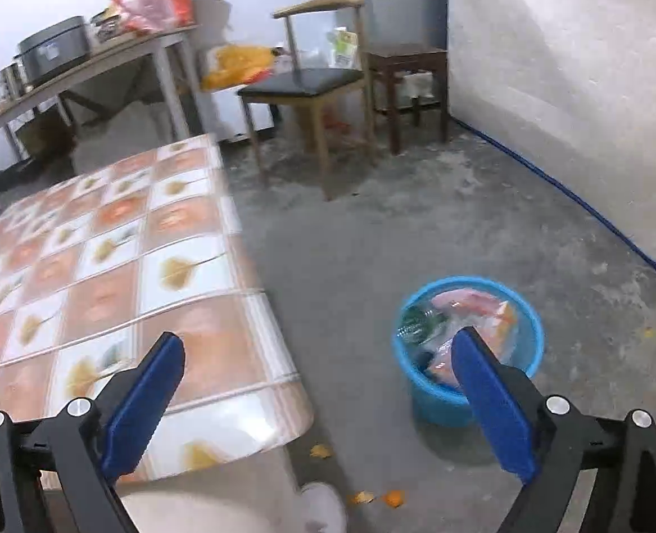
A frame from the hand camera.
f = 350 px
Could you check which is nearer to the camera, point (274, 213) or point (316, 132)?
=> point (316, 132)
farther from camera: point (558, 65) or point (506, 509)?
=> point (558, 65)
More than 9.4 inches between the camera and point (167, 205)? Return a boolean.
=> true
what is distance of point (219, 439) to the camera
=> 7.6 inches
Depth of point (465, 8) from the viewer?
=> 48.5 inches
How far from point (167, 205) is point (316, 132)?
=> 30.9 inches
